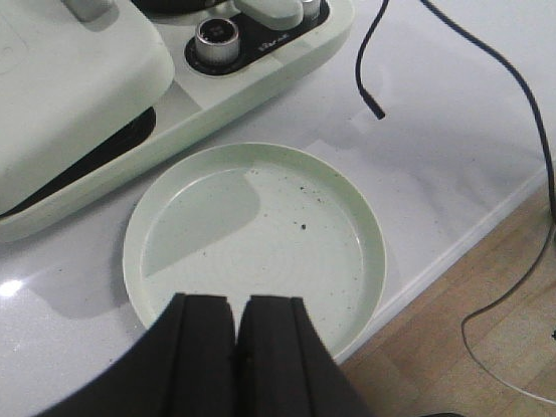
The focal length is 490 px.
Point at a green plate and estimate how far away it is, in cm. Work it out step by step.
Position in the image: (243, 220)
Edge pixels: (129, 222), (384, 264)
Size in pixels = sqrt((384 - 129)^2 + (264 - 222)^2) = 258 px
Actual size ≈ 18.4 cm
Distance from the camera = focal length * actual size / size in pixels = 490 * 18.4 / 258 = 34.9 cm
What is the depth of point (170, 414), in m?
0.074
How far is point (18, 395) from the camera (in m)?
0.319
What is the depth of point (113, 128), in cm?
31.3
